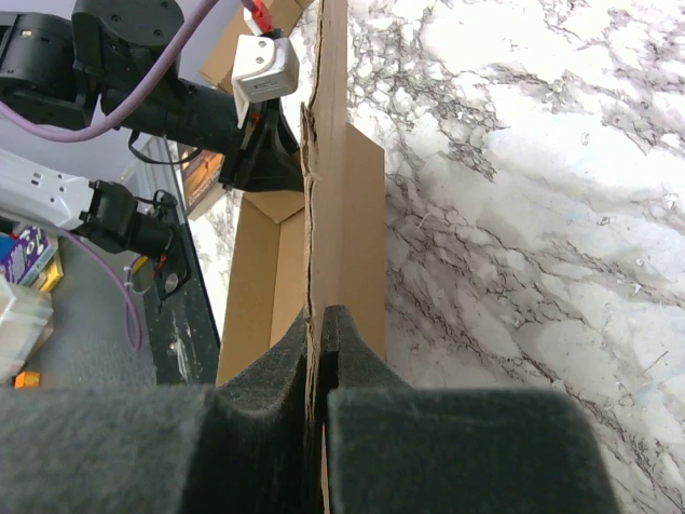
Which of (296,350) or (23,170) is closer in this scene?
(296,350)

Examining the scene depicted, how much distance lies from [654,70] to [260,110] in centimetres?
33.2

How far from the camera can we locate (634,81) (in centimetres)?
35.5

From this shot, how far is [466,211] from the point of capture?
40.8 centimetres

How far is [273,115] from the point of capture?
1.236 ft

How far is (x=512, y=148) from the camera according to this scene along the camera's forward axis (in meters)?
0.400

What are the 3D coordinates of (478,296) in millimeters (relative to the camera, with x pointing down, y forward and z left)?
(35, 375, -120)

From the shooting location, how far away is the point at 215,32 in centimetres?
76.0

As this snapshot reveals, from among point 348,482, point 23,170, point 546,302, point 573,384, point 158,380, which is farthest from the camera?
point 158,380

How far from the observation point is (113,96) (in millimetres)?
340

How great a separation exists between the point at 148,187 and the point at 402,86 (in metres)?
0.536

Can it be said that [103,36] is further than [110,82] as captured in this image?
No

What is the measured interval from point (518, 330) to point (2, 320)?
871 mm

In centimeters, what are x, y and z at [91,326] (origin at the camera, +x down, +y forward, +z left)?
(12.6, 76.3, 45.5)

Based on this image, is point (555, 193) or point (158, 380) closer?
point (555, 193)

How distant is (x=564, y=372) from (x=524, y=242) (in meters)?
0.111

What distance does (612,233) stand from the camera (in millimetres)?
329

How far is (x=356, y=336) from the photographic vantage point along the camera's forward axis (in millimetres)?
110

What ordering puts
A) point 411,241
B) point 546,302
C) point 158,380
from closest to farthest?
point 546,302 < point 411,241 < point 158,380

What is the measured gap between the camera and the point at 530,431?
3.2cm

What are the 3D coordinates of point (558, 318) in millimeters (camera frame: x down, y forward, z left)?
(48, 333, -170)

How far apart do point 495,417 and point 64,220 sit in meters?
0.644

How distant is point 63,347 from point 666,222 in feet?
3.066
